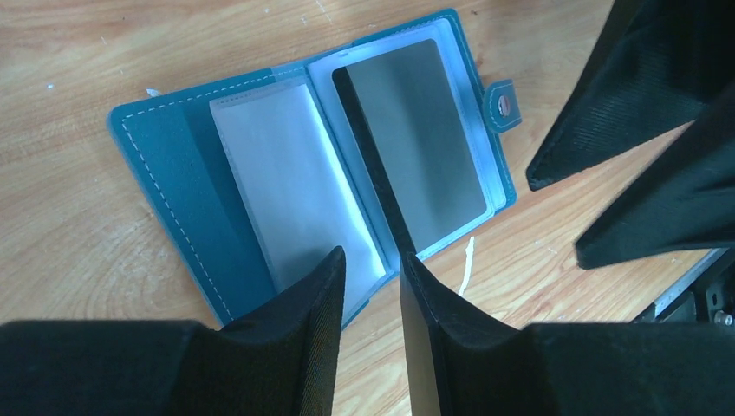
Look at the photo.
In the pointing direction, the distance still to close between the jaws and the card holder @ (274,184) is 1.5cm.
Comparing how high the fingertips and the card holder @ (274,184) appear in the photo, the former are lower.
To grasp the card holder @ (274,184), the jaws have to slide left.
